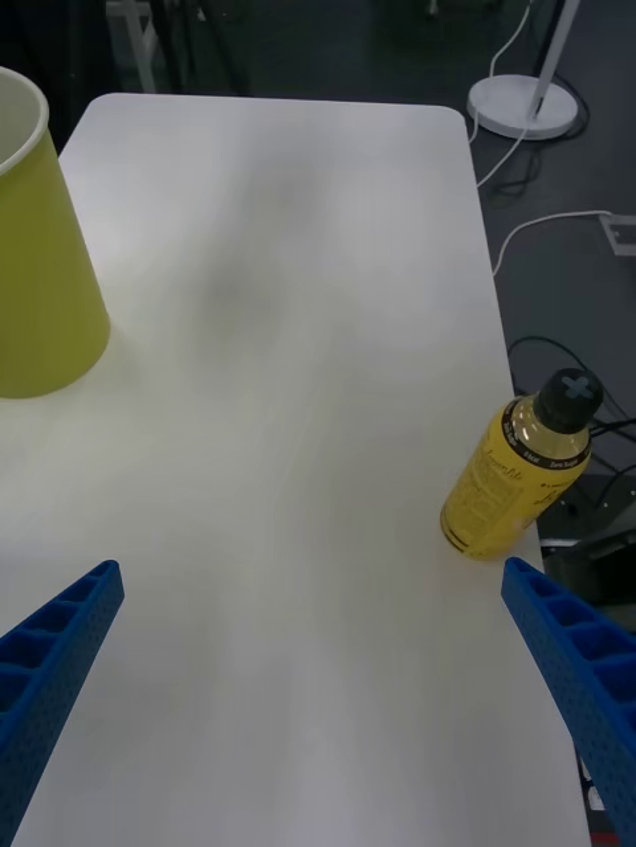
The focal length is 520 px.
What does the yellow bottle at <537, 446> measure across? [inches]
2.4 in
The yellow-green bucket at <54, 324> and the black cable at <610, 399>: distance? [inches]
55.8 in
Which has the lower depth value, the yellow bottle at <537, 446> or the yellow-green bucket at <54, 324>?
The yellow bottle
